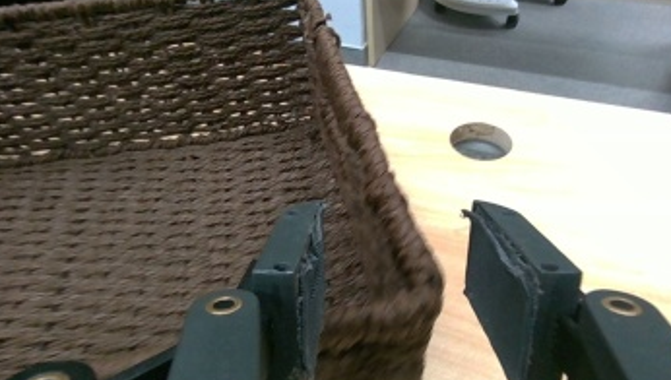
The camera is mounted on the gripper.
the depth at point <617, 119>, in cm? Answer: 34.3 cm
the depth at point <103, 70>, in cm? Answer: 31.2 cm
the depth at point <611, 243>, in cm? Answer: 25.6 cm
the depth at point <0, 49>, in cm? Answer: 29.8 cm
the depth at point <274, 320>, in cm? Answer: 7.3 cm
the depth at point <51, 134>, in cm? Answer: 33.3 cm
